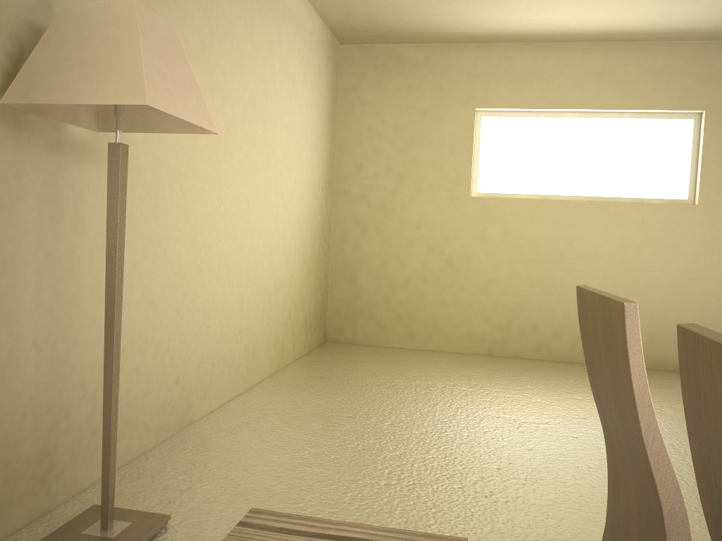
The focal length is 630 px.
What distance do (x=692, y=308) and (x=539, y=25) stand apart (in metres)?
2.89

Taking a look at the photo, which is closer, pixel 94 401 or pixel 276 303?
pixel 94 401

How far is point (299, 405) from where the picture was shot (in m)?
3.98

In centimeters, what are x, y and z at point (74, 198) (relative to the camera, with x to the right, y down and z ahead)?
(-109, -27, 237)

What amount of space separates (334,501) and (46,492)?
1092mm

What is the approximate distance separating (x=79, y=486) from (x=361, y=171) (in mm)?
4315

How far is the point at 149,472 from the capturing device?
2.77m

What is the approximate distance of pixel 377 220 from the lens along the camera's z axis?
623cm

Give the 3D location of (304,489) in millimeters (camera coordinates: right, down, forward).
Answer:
(-240, 936, 2675)

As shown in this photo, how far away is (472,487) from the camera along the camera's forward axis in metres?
2.79

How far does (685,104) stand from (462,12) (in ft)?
7.31

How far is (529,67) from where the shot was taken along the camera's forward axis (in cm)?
588

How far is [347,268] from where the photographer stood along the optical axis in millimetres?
6310

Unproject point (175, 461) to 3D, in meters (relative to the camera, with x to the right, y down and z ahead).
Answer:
(-0.87, 0.89, 2.91)

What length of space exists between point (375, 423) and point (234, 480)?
44.6 inches

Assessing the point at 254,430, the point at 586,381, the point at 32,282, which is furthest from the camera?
the point at 586,381

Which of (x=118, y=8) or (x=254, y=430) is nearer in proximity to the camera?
(x=118, y=8)

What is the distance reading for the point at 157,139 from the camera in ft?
9.64

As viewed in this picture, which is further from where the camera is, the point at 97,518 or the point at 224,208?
the point at 224,208

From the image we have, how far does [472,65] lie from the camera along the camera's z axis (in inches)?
236

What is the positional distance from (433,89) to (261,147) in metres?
2.44

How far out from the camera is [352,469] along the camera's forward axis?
9.62 feet

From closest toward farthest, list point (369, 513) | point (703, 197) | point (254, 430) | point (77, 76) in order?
1. point (77, 76)
2. point (369, 513)
3. point (254, 430)
4. point (703, 197)
